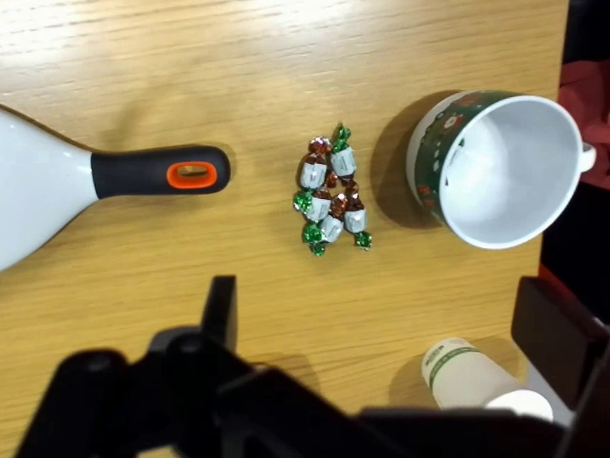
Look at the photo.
Tell me the depth offset from the spot at (140, 447) to the spot at (535, 398). Reply in plain English.
Answer:
It's 341 millimeters deeper.
Please tell me the depth of the spot at (568, 154) as seen from the camera. Reply in plain English.
Answer:
About 418 millimeters from the camera.
Which of these is closer to the viewer: the spot at (496, 343) or the spot at (136, 57)? Reply in plain English.
Answer:
Closer: the spot at (136, 57)
What's the straight distance from the spot at (496, 343) over to the spot at (325, 128)? Reply in plain English.
Answer:
Around 316 millimeters, point to point.
please estimate depth for the spot at (325, 128)
Reply in plain English.
Answer:
The camera is 438 millimeters from the spot at (325, 128).
The spot at (64, 125) — depth? Reply in plain English.
Answer:
About 382 millimeters.
Estimate the distance that separates the spot at (136, 57) and the spot at (140, 447). Reply in plain English.
Answer:
My estimate is 332 millimeters.
Between the spot at (568, 154) and the spot at (64, 125), what's the distance? Reply in plain English.
Answer:
Best guess: 391 millimeters.
